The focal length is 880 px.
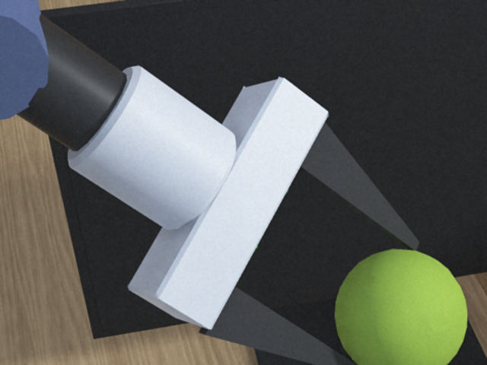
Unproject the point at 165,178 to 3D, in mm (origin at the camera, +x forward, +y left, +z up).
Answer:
(425, 38, 2)

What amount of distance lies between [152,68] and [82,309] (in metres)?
0.43

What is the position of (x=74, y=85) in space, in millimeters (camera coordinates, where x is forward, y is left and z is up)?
(409, 79, 45)

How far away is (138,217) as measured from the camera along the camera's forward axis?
648 mm

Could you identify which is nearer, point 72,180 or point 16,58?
point 16,58

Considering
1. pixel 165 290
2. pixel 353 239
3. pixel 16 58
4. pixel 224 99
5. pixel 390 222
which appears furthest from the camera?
pixel 353 239

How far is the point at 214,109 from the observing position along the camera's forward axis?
0.59 meters

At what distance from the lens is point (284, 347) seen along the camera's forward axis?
478mm

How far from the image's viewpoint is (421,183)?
0.69 m

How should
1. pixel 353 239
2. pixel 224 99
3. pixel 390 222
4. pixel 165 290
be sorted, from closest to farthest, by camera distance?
pixel 165 290 → pixel 390 222 → pixel 224 99 → pixel 353 239

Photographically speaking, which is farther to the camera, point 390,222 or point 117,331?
point 117,331

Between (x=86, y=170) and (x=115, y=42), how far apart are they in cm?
13.9

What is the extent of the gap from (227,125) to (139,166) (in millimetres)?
77

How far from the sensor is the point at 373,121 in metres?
0.63

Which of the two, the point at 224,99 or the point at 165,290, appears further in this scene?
the point at 224,99

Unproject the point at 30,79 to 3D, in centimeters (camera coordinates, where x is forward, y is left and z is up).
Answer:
(40.1, 9.7, 4.7)

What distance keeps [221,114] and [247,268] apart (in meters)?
0.17

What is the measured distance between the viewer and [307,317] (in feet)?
2.94

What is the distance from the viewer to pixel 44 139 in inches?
43.82

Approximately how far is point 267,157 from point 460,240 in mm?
345

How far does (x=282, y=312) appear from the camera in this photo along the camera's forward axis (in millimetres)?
900

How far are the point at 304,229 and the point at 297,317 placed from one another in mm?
224

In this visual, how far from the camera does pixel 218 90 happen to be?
1.910 ft
